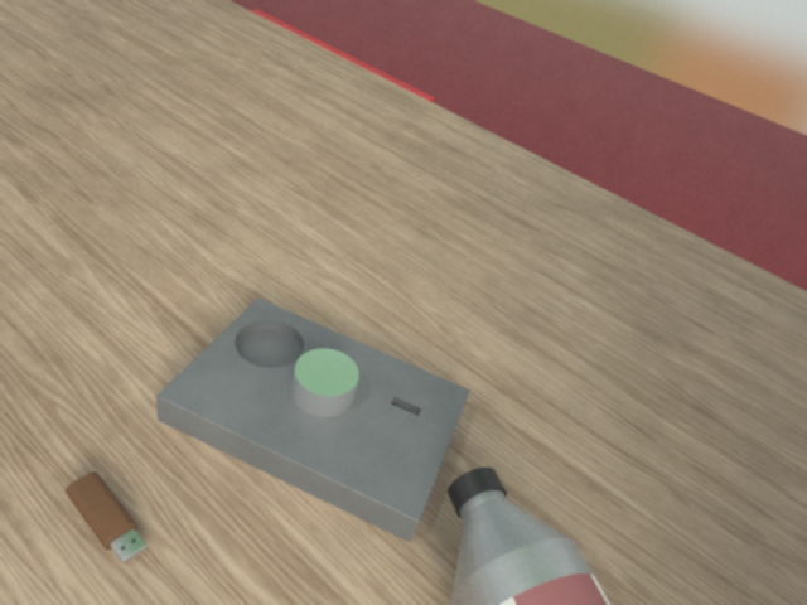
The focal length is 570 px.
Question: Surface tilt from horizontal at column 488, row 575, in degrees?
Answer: 49

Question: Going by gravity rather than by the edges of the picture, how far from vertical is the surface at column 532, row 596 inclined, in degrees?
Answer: 65

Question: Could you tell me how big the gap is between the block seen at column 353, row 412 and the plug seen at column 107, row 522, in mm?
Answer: 46

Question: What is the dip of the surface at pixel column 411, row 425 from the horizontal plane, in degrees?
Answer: 0

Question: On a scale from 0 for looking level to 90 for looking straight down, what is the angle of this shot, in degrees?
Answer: 38

